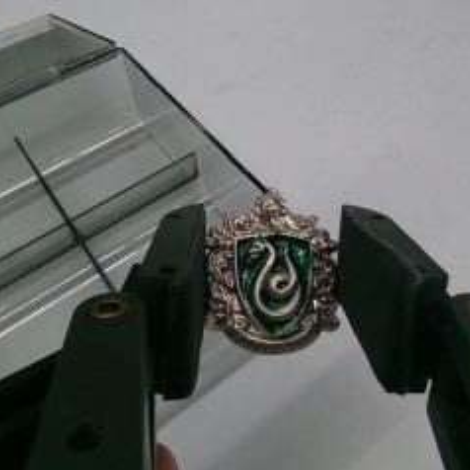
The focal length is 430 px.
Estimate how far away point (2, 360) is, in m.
0.164
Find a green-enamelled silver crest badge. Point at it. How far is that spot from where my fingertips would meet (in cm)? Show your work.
Where the fingertips would meet: at (279, 265), depth ≈ 11.4 cm
Green-enamelled silver crest badge: at (273, 305), depth ≈ 9.5 cm
Forward = object depth − fingertip depth = 9.5 − 11.4 = -1.9 cm
Right of the fingertips ≈ -0.3 cm
Down from the fingertips ≈ 0.8 cm
Distance = √(forward² + right² + down²) = √((-1.9)² + (-0.3)² + 0.8²) = 2.1 cm
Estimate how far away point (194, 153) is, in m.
0.186
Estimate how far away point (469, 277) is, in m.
0.181
